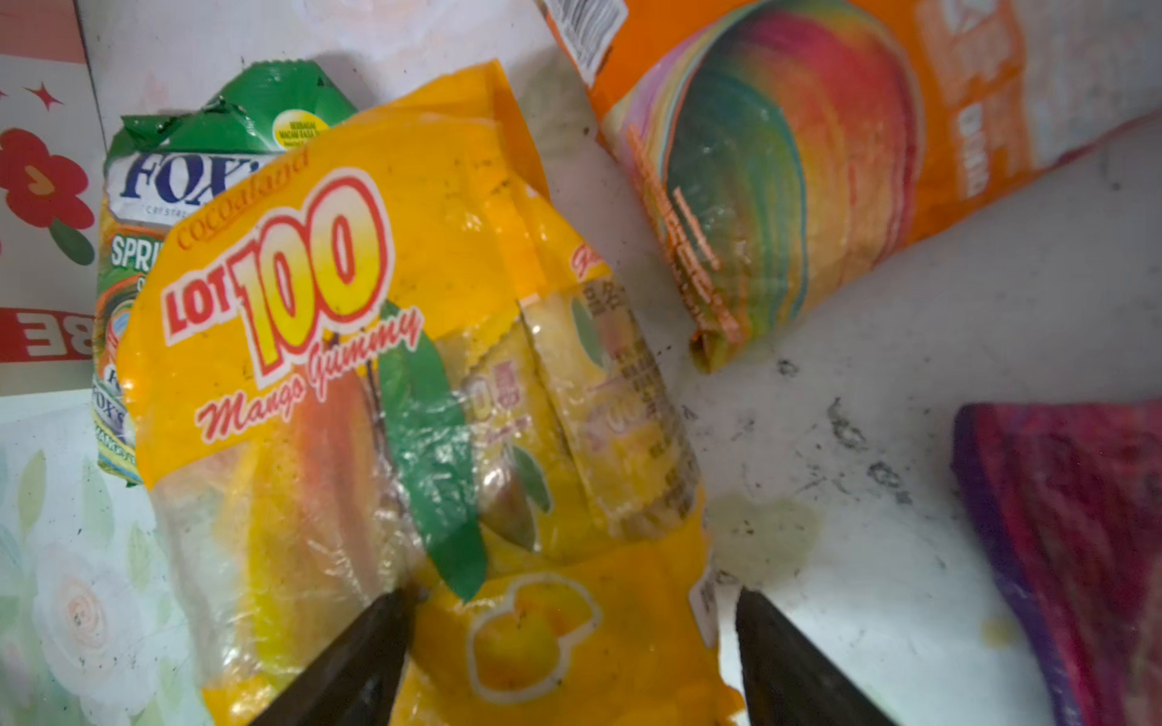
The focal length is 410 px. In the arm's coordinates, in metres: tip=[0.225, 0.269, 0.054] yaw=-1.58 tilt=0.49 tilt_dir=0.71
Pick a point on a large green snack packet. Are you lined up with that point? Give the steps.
Large green snack packet: pixel (175, 160)
Spot straight below the gripper: (564, 617)
Error right in the picture ≈ -0.157 m
Error up in the picture ≈ 0.123 m
Picture right, in the arm's axes = (cos(yaw), sin(yaw)) = (cos(-1.58), sin(-1.58)) = (-0.009, -1.000)
Picture up, in the arm's axes = (-sin(yaw), cos(yaw)) = (1.000, -0.009)
Move = error right × picture right + error up × picture up = -0.157 × (-0.009, -1.000) + 0.123 × (1.000, -0.009) = (0.124, 0.156) m
Goal = tip + move = (0.225, 0.269) + (0.124, 0.156) = (0.349, 0.425) m
Length of the move = √(0.124² + 0.156²) = 0.199 m
Lined up (within 0.02 m)? 0.199 ≥ 0.02, so no
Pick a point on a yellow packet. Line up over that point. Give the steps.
Yellow packet: pixel (401, 409)
Spot straight below the gripper: (564, 617)
Error right in the picture ≈ -0.030 m
Error up in the picture ≈ 0.047 m
Picture right, in the arm's axes = (cos(yaw), sin(yaw)) = (cos(-1.58), sin(-1.58)) = (-0.009, -1.000)
Picture up, in the arm's axes = (-sin(yaw), cos(yaw)) = (1.000, -0.009)
Move = error right × picture right + error up × picture up = -0.030 × (-0.009, -1.000) + 0.047 × (1.000, -0.009) = (0.047, 0.030) m
Goal = tip + move = (0.225, 0.269) + (0.047, 0.030) = (0.272, 0.299) m
Length of the move = √(0.047² + 0.030²) = 0.056 m
Already lined up (within 0.02 m)? 0.056 ≥ 0.02, so no
